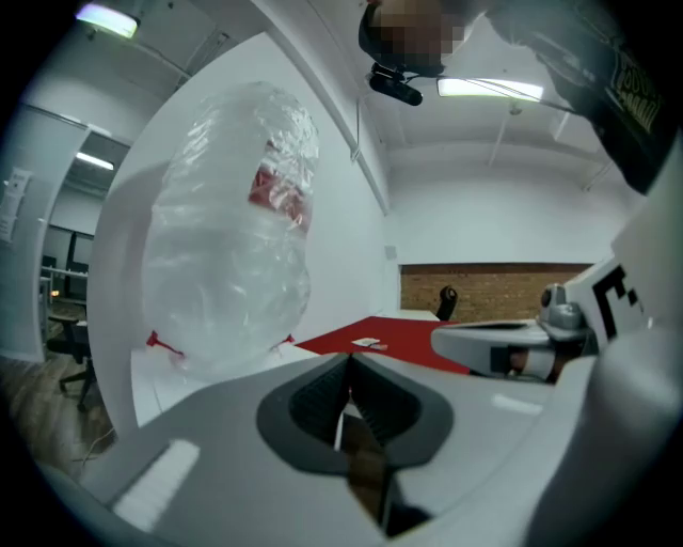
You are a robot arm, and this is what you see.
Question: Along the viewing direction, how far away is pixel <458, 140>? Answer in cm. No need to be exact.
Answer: I'd estimate 151 cm.

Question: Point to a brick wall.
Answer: <490, 288>

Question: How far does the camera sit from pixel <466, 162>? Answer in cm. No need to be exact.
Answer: I'd say 177 cm.

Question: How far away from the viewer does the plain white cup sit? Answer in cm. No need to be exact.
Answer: I can't see the plain white cup here.

